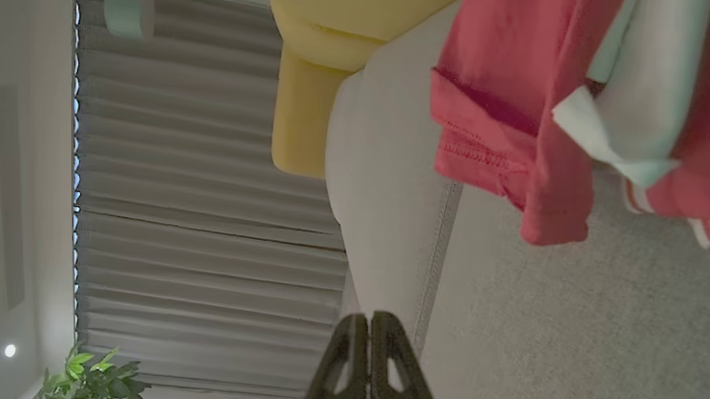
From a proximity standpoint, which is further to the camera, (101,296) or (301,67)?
(101,296)

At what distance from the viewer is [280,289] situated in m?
3.880

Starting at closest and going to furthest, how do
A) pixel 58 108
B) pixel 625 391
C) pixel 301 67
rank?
1. pixel 625 391
2. pixel 301 67
3. pixel 58 108

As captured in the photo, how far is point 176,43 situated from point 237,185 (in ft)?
3.251

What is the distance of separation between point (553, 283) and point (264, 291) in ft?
12.475

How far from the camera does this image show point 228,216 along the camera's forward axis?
3749 mm

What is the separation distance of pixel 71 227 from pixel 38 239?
0.263 m

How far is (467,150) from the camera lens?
0.224m

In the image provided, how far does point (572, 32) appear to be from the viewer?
0.148 m

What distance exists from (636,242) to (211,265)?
3849mm

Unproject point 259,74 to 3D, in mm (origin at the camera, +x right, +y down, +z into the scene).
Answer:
(-643, -829, 3598)

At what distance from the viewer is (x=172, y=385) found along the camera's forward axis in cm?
395.4

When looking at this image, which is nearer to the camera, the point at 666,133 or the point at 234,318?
the point at 666,133

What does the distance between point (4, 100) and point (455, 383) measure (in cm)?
374.9

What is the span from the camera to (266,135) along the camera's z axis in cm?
366.2

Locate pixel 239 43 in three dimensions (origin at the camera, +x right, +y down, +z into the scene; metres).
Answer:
(-0.764, -1.019, 3.556)

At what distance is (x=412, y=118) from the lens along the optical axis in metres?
0.681

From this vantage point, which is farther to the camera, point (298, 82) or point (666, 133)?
point (298, 82)

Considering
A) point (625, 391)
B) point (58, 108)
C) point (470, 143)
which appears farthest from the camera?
point (58, 108)

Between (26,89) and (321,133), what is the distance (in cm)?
210.2

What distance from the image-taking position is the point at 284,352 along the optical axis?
397.1 centimetres

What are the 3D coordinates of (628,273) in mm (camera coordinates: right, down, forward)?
(99, 26, 176)

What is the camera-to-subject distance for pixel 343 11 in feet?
3.928
